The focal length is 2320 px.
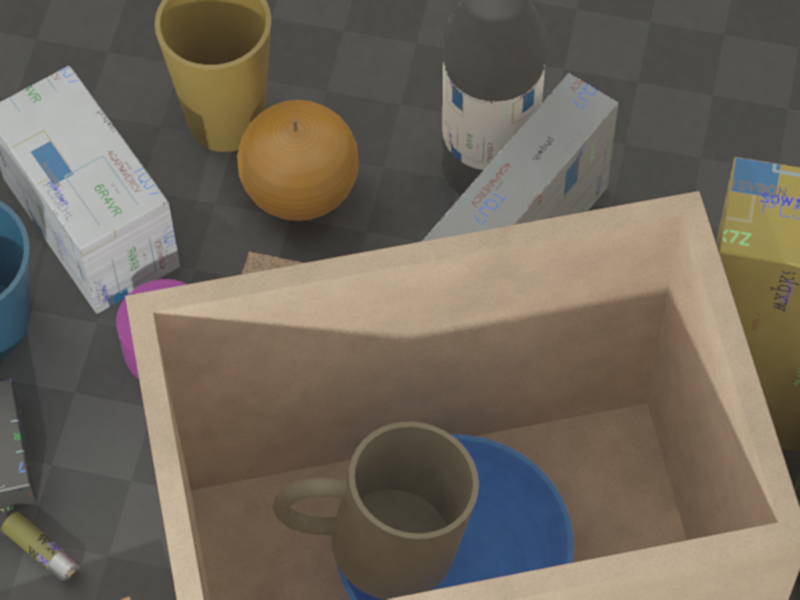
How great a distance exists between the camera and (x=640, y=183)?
1.461m

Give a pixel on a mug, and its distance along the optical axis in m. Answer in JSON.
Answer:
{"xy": [401, 495], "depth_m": 1.306}

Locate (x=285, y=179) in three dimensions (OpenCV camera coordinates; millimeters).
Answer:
(-69, -73, 1397)

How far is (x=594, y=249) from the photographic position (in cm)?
120.6

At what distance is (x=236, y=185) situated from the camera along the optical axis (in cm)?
146.3

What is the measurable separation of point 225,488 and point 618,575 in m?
0.333

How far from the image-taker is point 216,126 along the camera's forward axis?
1444 millimetres

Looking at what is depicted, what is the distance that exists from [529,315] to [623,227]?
0.090 meters

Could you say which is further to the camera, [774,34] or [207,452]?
[774,34]

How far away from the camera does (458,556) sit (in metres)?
1.332

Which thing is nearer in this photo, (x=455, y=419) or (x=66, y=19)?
(x=455, y=419)

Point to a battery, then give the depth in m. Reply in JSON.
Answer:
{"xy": [40, 547], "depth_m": 1.329}

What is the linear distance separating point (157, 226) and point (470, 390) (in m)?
0.217

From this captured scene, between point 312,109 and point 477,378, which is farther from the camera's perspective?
point 312,109

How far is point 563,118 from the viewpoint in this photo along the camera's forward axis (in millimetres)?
1369

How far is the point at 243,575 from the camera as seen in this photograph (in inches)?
52.42

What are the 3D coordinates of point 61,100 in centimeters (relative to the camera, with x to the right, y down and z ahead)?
(-20.5, -12.1, 140.1)

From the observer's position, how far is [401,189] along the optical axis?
1461 mm

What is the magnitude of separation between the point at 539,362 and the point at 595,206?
0.180 meters
